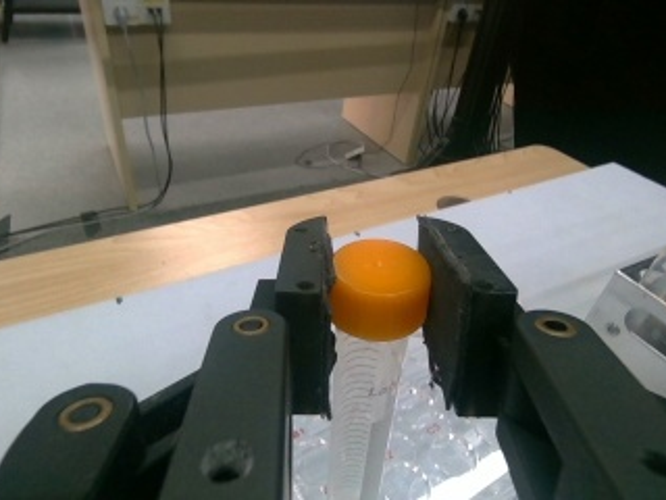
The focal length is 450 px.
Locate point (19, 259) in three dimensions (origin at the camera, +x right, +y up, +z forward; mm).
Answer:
(-253, -8, 359)

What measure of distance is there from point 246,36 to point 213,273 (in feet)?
4.076

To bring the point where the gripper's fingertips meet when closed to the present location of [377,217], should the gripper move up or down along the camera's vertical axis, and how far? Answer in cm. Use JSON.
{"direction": "up", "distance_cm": 3.5}

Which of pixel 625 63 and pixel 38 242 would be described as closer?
pixel 625 63

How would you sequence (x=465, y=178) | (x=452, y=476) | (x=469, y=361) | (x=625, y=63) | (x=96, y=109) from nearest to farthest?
(x=469, y=361) → (x=452, y=476) → (x=465, y=178) → (x=625, y=63) → (x=96, y=109)

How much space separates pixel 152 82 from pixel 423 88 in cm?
98.4

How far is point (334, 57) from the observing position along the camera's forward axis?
5.070 feet

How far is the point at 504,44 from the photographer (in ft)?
4.529

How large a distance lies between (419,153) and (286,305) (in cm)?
196.7

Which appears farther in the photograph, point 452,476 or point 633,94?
point 633,94

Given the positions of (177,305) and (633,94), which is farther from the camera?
(633,94)

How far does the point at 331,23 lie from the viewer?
1.470 metres

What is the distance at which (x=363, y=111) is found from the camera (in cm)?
222.5

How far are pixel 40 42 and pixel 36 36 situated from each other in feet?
0.554

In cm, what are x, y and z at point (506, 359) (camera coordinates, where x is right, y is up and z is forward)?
(2.9, -1.8, 7.6)

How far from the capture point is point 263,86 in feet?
4.905

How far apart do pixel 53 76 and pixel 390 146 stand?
6.423 feet

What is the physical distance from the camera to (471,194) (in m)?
0.519

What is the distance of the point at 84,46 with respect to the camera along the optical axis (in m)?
2.997

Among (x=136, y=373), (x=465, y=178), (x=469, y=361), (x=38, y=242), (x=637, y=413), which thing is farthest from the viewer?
(x=38, y=242)

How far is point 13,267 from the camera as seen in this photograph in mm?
350

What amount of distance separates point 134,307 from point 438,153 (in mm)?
1515

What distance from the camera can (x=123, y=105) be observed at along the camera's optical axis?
1.329 meters

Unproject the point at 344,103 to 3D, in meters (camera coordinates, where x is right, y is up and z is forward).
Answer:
(0.060, 0.766, 2.362)

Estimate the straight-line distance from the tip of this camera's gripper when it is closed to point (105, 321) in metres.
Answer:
0.246

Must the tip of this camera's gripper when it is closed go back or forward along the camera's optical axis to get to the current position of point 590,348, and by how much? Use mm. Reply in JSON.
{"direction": "back", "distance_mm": 45}

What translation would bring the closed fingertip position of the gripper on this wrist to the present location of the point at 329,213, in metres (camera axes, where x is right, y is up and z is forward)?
(-0.011, 0.039, 0.350)
